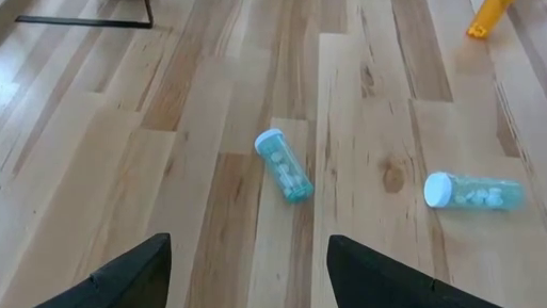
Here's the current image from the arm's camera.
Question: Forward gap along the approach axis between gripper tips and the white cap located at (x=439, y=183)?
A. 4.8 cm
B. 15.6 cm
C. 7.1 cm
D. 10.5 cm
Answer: B.

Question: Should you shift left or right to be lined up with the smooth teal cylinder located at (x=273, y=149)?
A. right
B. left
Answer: A.

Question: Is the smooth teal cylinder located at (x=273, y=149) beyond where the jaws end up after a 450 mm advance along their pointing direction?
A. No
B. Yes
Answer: A.

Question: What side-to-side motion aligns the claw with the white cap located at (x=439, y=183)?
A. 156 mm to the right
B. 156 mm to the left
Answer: A.

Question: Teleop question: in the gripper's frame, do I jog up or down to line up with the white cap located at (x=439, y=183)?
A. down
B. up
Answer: A.

